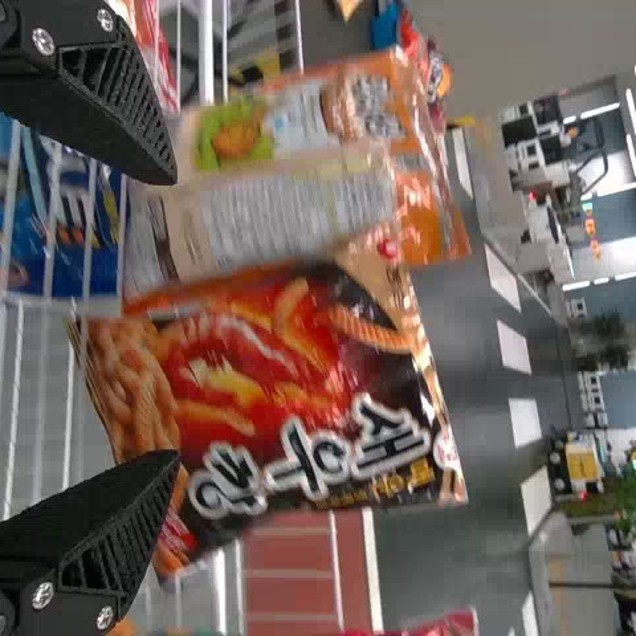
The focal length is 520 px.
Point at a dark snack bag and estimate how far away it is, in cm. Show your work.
Location: (288, 376)
Edges: (115, 453), (433, 360)
Apparent size = √((433 − 115)² + (453 − 360)²) = 331 px
Physical size ≈ 18.8 cm
Distance from the camera = focal length × physical size ÷ apparent size = 520 × 18.8 ÷ 331 = 29.5 cm
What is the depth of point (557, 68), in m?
2.087
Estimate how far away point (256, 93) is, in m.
0.353
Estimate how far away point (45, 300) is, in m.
0.367
